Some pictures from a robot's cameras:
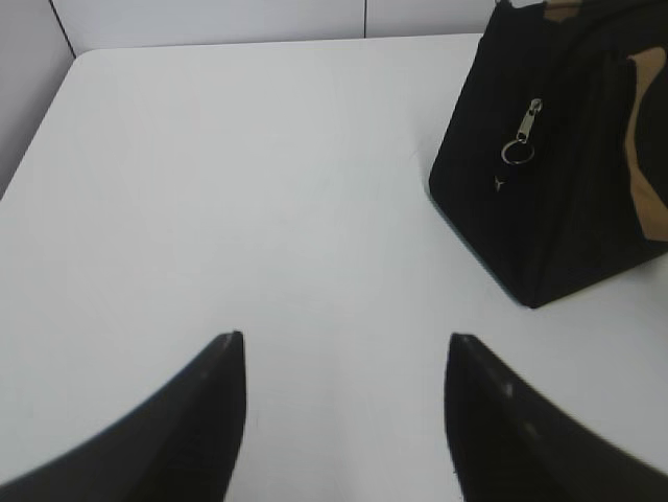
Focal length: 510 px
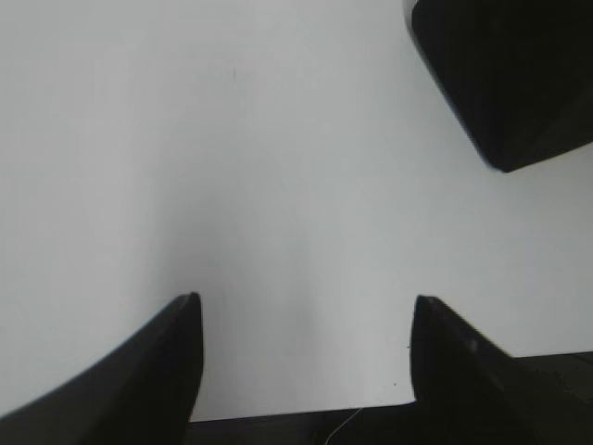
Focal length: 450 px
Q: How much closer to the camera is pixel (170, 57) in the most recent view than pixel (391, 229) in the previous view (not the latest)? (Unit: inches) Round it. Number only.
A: 3
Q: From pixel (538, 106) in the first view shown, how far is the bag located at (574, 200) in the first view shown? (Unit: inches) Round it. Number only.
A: 3
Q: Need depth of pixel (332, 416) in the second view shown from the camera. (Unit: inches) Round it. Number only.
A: 13
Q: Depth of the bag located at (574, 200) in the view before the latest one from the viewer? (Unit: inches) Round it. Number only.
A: 14
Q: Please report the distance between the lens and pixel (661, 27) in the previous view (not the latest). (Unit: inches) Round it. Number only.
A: 12
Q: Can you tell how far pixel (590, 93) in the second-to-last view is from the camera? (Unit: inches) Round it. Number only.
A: 12
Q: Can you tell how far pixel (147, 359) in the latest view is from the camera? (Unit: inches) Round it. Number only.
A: 3
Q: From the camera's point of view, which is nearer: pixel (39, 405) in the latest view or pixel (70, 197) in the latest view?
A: pixel (39, 405) in the latest view
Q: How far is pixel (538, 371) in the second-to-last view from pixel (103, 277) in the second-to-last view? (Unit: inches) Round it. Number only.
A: 14
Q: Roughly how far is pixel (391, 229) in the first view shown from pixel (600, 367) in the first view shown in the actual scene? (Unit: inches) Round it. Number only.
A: 8
